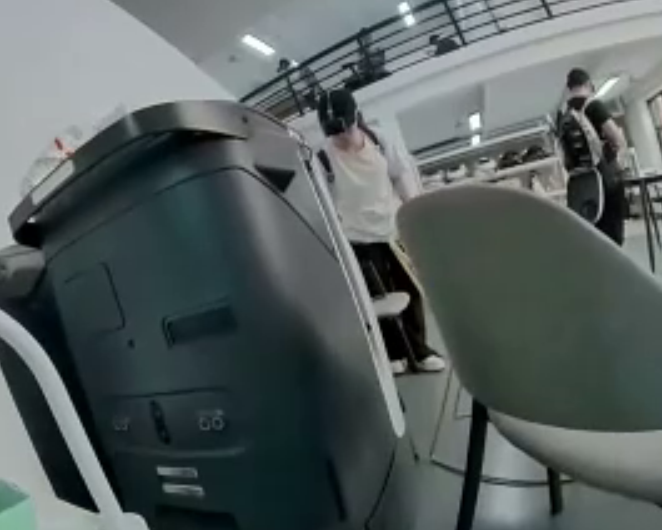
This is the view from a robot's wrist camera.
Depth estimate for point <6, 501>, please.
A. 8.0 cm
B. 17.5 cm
A
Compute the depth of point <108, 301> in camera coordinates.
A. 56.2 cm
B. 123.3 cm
A
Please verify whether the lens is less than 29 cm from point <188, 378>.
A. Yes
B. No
B
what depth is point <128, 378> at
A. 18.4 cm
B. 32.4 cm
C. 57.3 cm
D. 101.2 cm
C
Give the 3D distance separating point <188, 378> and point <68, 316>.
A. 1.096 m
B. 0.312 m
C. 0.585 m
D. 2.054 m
B
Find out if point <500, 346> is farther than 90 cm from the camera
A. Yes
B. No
B
